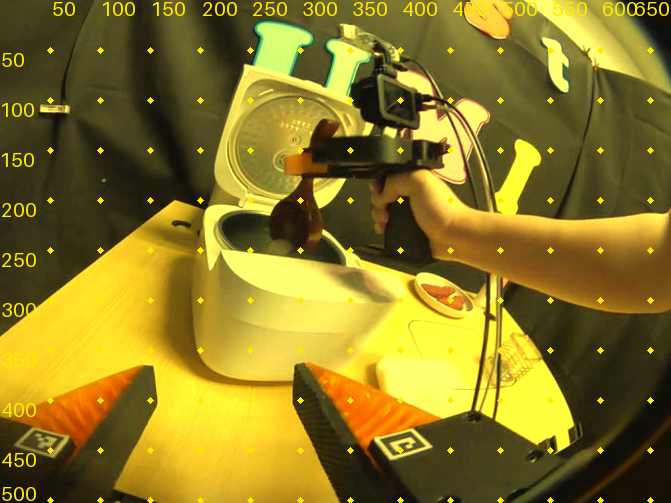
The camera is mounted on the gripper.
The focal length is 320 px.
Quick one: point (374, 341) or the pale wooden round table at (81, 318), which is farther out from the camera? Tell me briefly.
Point (374, 341), I'd say.

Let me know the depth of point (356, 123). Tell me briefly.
Estimated at 49.3 cm.

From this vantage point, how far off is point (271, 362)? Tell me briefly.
Maybe 33.3 cm.

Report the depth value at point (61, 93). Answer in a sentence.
It's about 48.2 cm away.

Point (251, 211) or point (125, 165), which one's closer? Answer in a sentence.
It looks like point (251, 211) is nearer.

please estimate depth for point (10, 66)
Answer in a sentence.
It's 28.0 cm away.

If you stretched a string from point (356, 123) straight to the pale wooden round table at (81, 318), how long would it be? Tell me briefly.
Roughly 53.4 cm in a straight line.

